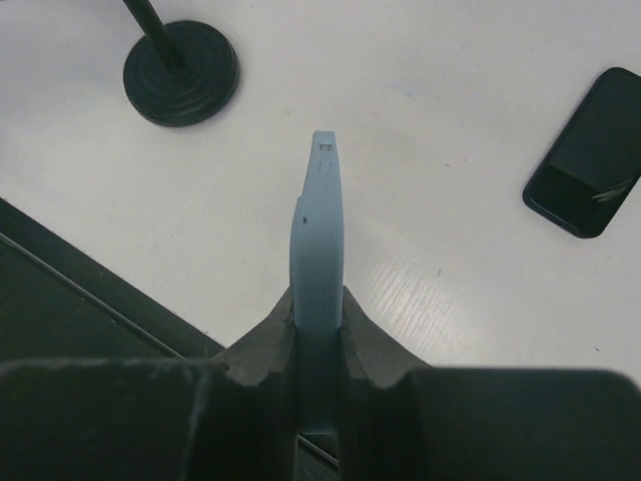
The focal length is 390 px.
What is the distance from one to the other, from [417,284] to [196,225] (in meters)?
0.22

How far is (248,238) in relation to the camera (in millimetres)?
381

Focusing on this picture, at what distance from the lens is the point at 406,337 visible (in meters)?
0.36

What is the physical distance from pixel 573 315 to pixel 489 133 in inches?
7.21

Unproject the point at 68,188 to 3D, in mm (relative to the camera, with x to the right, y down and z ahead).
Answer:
(-262, -59, 400)

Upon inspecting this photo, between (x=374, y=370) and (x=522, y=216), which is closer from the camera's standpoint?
(x=374, y=370)

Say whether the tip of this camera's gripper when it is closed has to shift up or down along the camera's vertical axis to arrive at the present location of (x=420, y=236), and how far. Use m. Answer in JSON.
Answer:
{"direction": "up", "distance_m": 0.026}

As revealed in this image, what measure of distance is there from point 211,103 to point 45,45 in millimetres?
205

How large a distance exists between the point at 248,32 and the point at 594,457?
0.44 m

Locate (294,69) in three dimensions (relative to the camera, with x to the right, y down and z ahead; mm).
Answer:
(-27, -176, 389)

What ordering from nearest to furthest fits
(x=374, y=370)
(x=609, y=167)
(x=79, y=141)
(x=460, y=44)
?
(x=374, y=370)
(x=609, y=167)
(x=460, y=44)
(x=79, y=141)

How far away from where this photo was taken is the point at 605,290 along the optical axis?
1.146ft

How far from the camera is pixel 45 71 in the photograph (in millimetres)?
411

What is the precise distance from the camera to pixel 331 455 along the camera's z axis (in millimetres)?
360

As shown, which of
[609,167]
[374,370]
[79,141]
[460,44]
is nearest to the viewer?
[374,370]

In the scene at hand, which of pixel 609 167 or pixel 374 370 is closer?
pixel 374 370

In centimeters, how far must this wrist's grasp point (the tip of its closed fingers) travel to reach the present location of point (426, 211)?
24.6

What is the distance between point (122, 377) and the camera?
34 mm

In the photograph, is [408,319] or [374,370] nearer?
[374,370]

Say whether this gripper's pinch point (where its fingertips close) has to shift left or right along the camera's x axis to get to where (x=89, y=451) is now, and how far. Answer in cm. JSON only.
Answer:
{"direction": "left", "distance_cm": 1.7}

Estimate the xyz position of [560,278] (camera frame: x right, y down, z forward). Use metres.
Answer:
(0.218, 0.029, 0.354)

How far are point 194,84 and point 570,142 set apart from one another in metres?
0.36

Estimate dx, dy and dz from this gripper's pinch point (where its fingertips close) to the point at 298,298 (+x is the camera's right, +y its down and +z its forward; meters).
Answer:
(-0.005, -0.003, -0.040)

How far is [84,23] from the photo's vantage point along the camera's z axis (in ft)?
1.35

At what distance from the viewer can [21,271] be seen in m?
0.40

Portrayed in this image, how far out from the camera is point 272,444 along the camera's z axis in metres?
0.06

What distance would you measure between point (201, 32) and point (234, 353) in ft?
1.30
